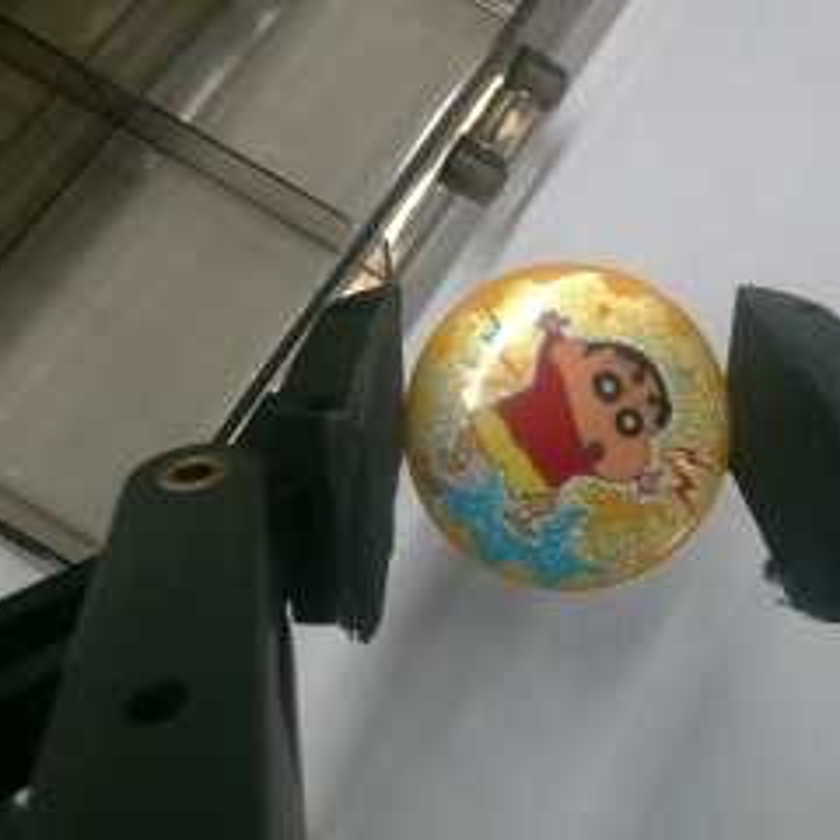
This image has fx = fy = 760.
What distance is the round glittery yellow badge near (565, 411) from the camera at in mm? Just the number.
93
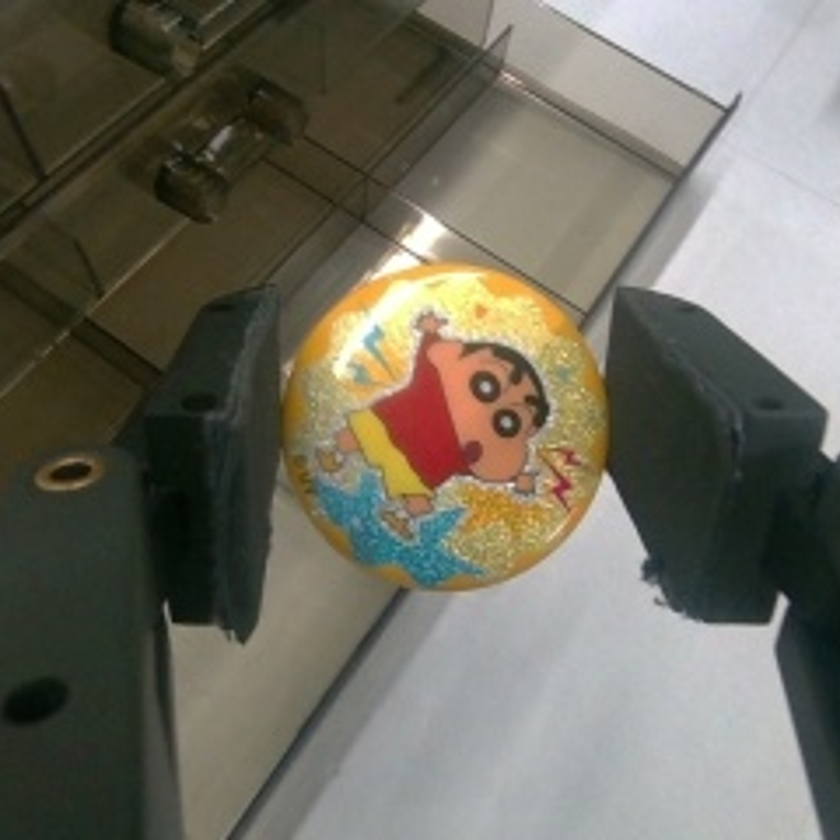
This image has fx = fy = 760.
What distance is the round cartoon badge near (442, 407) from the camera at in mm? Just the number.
92
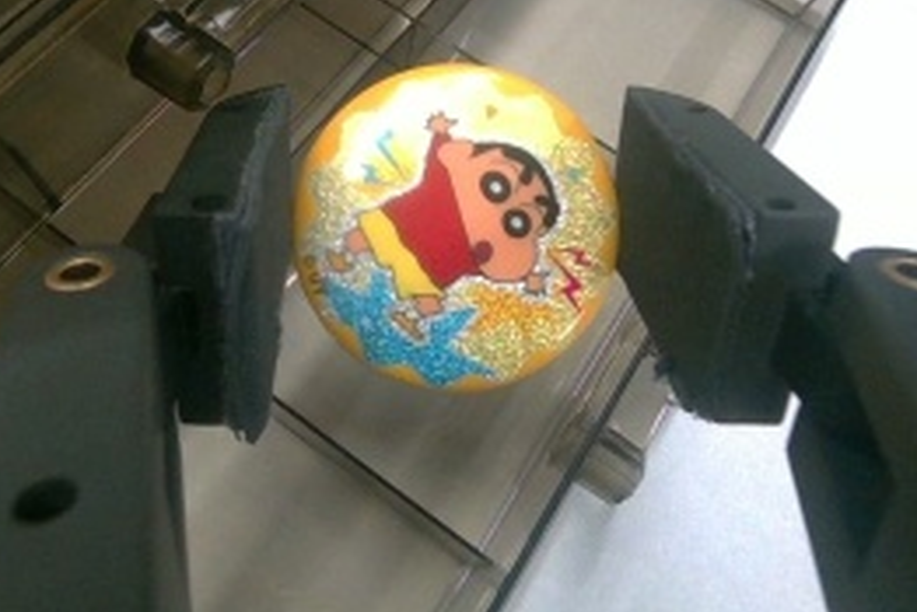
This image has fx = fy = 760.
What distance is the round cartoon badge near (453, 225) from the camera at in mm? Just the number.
91
